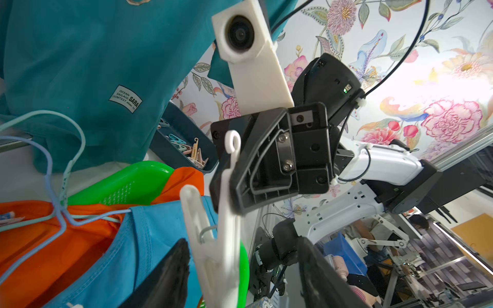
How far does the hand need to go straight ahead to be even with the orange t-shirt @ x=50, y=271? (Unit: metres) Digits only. 0.033
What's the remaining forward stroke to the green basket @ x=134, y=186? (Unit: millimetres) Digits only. 156
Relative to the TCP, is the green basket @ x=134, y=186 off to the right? No
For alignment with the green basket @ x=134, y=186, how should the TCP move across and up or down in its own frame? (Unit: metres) left 0.172; down 0.082
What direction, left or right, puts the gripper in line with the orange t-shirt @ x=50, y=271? left
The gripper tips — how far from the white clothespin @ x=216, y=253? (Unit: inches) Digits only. 1.2
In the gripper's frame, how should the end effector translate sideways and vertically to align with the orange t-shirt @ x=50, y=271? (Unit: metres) left 0.180; down 0.078
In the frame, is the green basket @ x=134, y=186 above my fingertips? Yes
